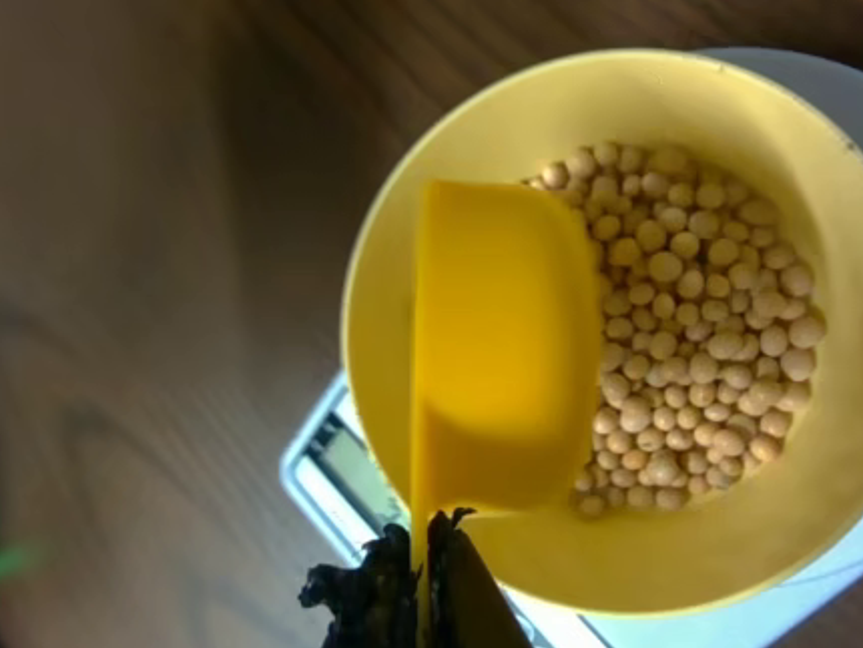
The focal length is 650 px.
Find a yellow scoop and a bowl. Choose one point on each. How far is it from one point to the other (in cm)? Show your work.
Yellow scoop: at (508, 285), depth ≈ 10.2 cm
Bowl: at (637, 562), depth ≈ 15.3 cm
Offset across the image ≈ 7.1 cm
Depth offset = 15.3 - 10.2 = 5.1 cm
Straight-line distance = √(offset across the image² + depth offset²) = √(7.1² + 5.1²) = 8.7 cm
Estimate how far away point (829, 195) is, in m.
0.127
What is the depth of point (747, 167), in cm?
14.7
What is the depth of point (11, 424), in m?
0.368
